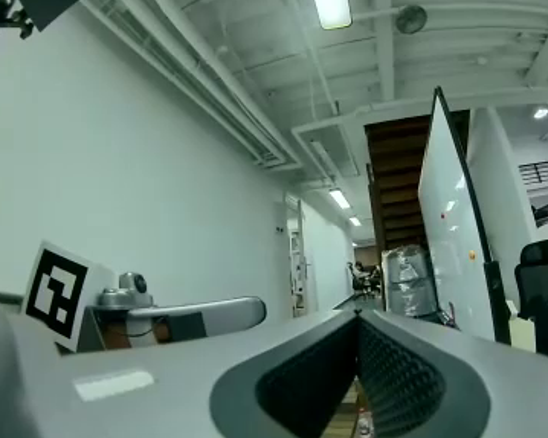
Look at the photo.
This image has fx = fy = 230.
Does pixel 461,115 lie beyond 3 m of the camera?
A. No B. Yes
Answer:
A. No
Give me the direct distance from pixel 530,171 to pixel 461,115.
A. 3.20 m B. 13.49 m C. 6.57 m
Answer:
C. 6.57 m
how about pixel 180,293, is it farther than 1 m from the camera
A. No B. Yes
Answer:
B. Yes
Can you tell how far pixel 530,171 is from the camera?
A. 6.89 m B. 4.31 m
Answer:
B. 4.31 m
Work out whether pixel 145,177 or pixel 419,8 is the more distant one.
A. pixel 145,177 B. pixel 419,8
Answer:
A. pixel 145,177
Range to pixel 400,223?
A. 5.18 m B. 1.93 m C. 8.50 m D. 3.16 m
Answer:
D. 3.16 m
How much is the distance from pixel 400,223 to pixel 422,283?
A. 4.12 m B. 7.67 m C. 1.19 m D. 2.22 m
Answer:
C. 1.19 m
Please tell me the depth of pixel 422,283 as seen from the camera.
A. 1.48 m B. 0.99 m C. 3.34 m D. 2.23 m
Answer:
D. 2.23 m
